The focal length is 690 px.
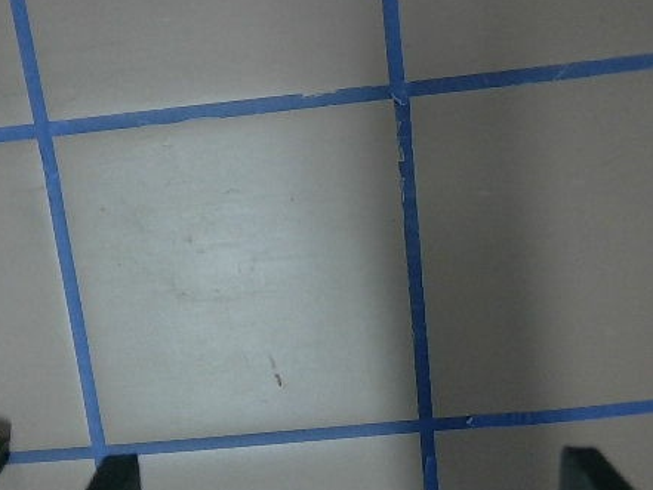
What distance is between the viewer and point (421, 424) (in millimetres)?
504

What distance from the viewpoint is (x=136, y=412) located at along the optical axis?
0.50 m

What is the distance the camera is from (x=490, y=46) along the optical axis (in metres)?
0.44

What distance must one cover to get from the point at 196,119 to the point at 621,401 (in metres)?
0.36

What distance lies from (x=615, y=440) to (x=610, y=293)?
111mm

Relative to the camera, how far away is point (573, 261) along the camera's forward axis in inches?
18.71

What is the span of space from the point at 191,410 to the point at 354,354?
0.413ft

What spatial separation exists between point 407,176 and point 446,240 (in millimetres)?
51

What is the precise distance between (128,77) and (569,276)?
32.5cm

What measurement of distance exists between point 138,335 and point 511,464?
0.28 metres

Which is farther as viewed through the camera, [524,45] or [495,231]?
[495,231]

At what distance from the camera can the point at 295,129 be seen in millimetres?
452

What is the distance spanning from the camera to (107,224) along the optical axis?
1.530 feet

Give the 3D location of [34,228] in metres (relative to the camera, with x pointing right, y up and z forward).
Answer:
(-0.202, 0.011, 0.466)

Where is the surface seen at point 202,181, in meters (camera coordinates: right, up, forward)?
(-0.084, 0.043, 0.459)

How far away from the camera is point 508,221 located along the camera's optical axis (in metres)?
0.47

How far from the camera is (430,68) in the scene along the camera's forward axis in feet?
1.46

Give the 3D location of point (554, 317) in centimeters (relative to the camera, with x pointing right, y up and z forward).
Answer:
(15.7, -5.0, 48.5)

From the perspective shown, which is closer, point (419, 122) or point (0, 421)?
point (419, 122)

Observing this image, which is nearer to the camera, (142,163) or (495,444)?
(142,163)

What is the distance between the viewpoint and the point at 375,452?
0.51 m
